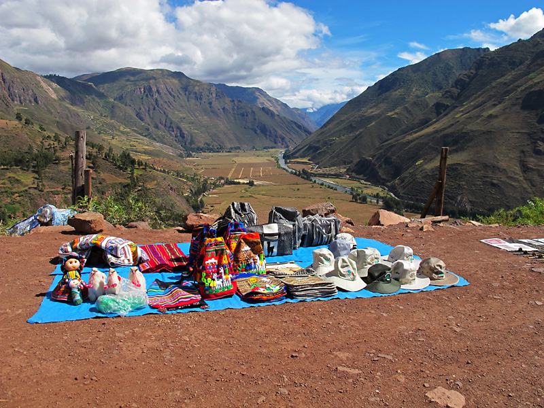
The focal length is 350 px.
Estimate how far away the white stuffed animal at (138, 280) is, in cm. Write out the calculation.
Opposite edges: (129, 271), (146, 289)
Actual size ≈ 35.5 cm
Size in pixels = √((146 - 129)² + (289 - 271)²) = 25 px
Depth = focal length × actual size / size in pixels = 350 × 35.5 / 25 = 497.0 cm
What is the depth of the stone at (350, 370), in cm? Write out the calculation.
Opposite edges: (336, 368), (361, 373)
Actual size ≈ 26.4 cm
Size in pixels = √((361 - 336)² + (373 - 368)²) = 25 px
Depth = focal length × actual size / size in pixels = 350 × 26.4 / 25 = 369.6 cm
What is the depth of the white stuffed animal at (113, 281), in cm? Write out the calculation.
Opposite edges: (114, 269), (108, 294)
Actual size ≈ 36.3 cm
Size in pixels = √((114 - 108)² + (294 - 269)²) = 26 px
Depth = focal length × actual size / size in pixels = 350 × 36.3 / 26 = 488.7 cm
